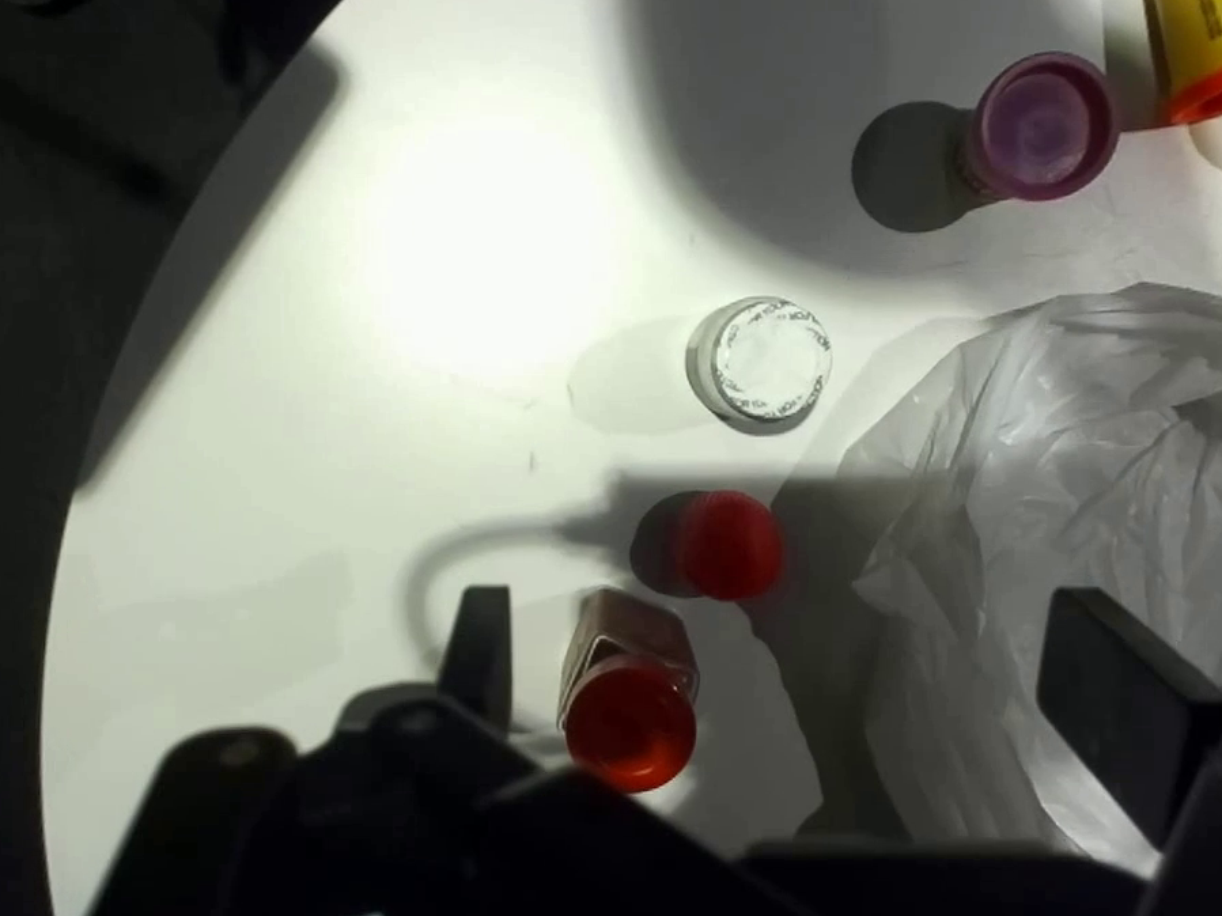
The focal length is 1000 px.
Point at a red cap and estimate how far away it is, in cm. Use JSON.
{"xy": [730, 534], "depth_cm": 39.7}
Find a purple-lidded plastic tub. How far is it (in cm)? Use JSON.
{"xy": [1044, 122], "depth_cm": 35.7}
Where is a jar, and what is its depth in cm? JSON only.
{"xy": [627, 691], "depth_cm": 33.3}
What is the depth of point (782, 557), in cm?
43.8
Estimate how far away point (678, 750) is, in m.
0.33
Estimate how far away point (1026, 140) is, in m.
0.36
